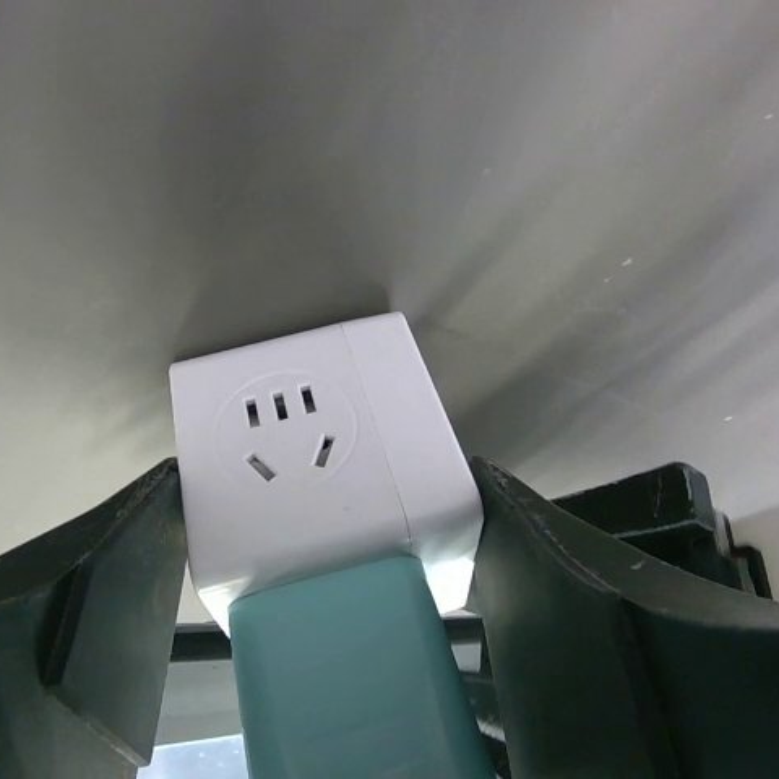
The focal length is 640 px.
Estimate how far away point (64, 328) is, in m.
0.138
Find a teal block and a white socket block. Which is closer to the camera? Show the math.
Teal block: at (351, 690), depth: about 10.8 cm
White socket block: at (322, 461), depth: about 12.9 cm
Depths: 10.8 < 12.9
Closer to the camera: teal block
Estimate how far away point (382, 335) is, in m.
0.149
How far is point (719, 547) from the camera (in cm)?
17.5
